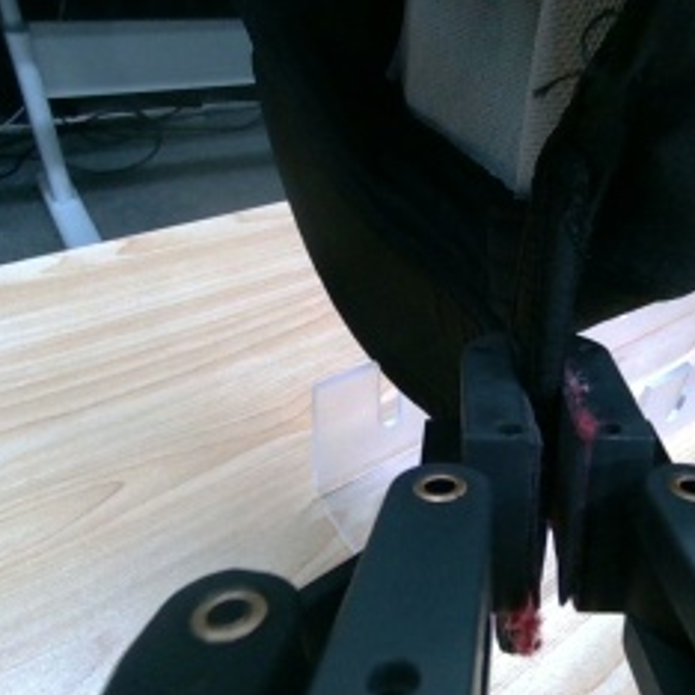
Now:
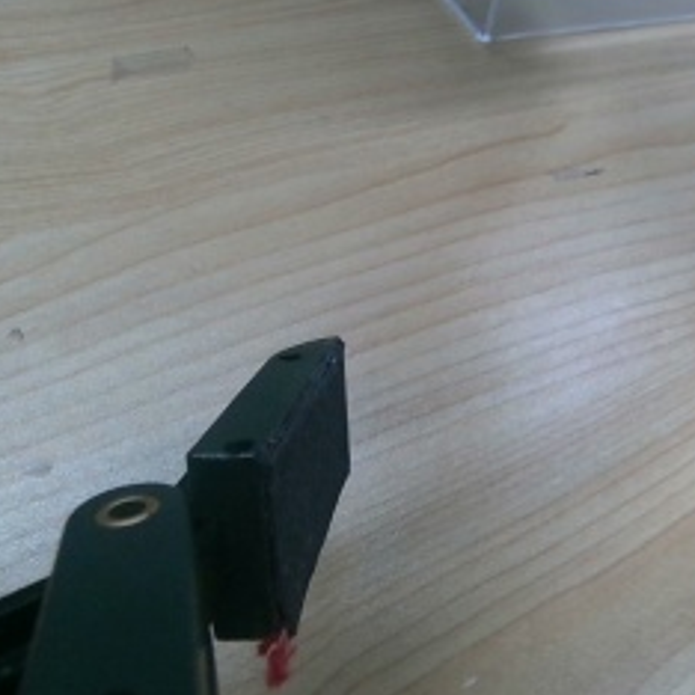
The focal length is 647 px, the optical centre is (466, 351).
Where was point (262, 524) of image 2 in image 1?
on the gripper
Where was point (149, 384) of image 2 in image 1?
out of view
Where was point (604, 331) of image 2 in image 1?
out of view
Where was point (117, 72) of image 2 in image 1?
out of view
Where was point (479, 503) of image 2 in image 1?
out of view
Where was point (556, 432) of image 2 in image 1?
out of view
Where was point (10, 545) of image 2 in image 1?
out of view
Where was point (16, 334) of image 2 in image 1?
out of view
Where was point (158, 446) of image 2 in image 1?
out of view
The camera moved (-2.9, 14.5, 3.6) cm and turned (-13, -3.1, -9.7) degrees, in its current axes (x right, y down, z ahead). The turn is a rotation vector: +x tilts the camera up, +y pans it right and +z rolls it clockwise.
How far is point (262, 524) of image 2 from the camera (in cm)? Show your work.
Same point in image 1: it moves with the camera, so can't triangulate
Estimated depth ≈ 7.0 cm
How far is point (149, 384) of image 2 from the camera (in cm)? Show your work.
Same point in image 1: out of view, so can't triangulate
Estimated depth ≈ 13.2 cm
